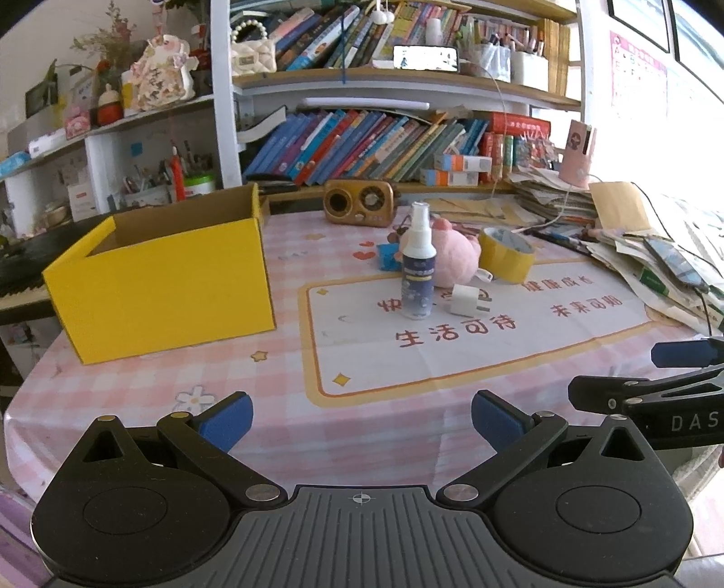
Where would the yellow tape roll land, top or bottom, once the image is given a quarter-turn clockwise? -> Bottom
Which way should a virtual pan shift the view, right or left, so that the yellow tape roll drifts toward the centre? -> Right
